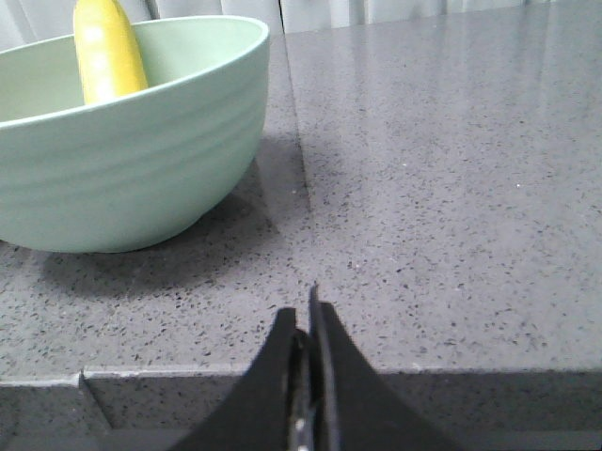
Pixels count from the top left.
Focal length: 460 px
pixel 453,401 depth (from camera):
17.8 centimeters
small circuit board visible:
false
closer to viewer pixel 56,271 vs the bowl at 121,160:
the bowl at 121,160
